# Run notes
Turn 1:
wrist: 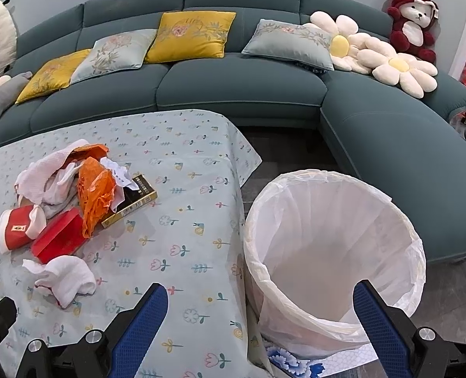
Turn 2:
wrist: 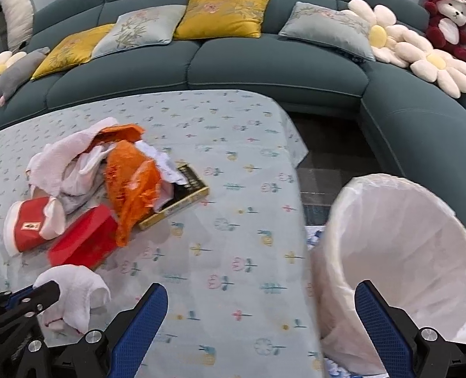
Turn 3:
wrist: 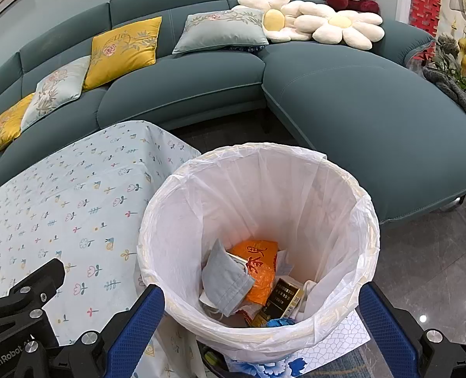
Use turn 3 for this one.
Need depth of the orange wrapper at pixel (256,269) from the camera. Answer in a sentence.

The depth is 34.2cm.

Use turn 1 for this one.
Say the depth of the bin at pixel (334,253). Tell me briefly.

Roughly 41.9cm.

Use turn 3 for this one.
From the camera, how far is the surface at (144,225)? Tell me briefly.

About 23.8cm.

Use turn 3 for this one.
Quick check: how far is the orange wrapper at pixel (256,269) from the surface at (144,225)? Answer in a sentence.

I'd say 18.5cm.

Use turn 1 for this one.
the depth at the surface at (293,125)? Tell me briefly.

Roughly 102.2cm.

